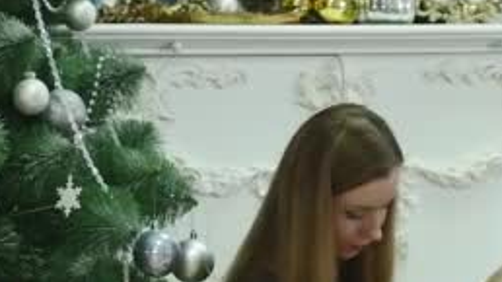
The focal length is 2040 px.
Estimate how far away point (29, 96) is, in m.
3.00
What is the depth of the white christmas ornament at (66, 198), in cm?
298.8
